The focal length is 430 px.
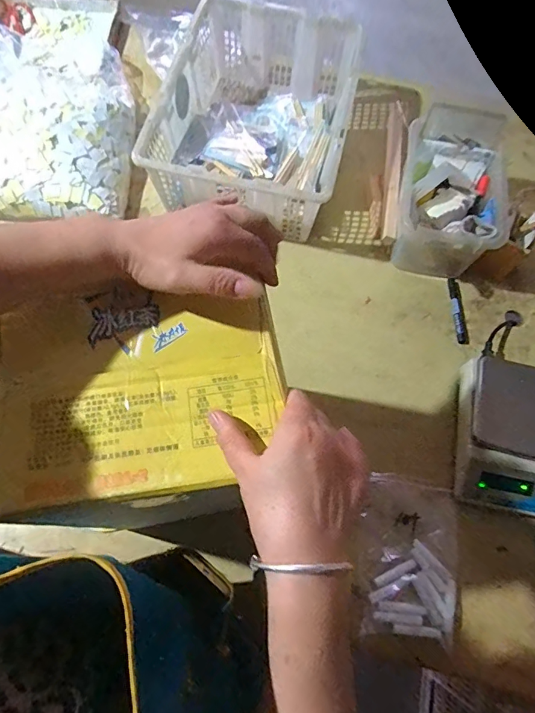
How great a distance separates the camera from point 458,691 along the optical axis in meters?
1.087

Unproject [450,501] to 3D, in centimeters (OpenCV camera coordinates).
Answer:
(29.7, 23.5, 69.9)

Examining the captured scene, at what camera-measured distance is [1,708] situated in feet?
0.665

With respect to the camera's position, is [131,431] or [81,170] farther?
[81,170]

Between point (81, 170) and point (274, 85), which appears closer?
point (81, 170)

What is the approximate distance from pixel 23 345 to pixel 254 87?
946 mm

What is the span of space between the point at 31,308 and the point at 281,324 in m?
0.502

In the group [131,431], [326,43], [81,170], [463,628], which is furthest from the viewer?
[326,43]

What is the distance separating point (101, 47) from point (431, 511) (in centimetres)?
124.0

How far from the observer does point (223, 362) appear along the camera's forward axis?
14.59 inches

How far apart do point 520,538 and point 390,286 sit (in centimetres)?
48.8

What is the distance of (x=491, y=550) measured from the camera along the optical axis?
68.6 centimetres

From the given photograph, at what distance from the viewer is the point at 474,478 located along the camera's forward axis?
0.687 meters

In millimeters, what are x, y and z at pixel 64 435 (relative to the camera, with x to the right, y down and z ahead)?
(-160, 62, 340)

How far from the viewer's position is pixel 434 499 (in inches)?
27.62

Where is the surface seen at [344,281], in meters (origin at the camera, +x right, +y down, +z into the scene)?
(0.155, -0.150, 0.860)

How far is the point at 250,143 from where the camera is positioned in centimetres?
87.5

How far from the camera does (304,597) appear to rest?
26.5cm

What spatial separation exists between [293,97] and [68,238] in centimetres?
87.5

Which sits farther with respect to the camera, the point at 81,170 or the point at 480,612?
the point at 81,170

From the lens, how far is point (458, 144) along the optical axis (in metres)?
0.830

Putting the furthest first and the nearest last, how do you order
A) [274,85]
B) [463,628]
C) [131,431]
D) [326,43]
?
[274,85], [326,43], [463,628], [131,431]

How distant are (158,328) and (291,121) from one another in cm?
76.1
